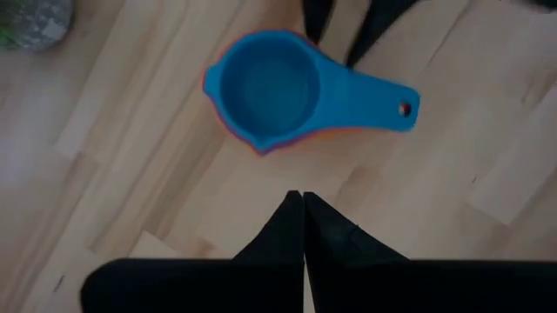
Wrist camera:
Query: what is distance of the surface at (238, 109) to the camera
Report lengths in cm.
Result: 19.2 centimetres.
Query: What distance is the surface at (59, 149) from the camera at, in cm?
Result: 27.3 centimetres.
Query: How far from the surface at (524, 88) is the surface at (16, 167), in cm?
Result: 47.2 centimetres.
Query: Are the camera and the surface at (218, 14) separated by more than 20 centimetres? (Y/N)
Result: Y.
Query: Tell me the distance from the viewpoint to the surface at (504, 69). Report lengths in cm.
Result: 22.8 centimetres.
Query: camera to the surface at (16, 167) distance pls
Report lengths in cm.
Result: 28.0 centimetres.
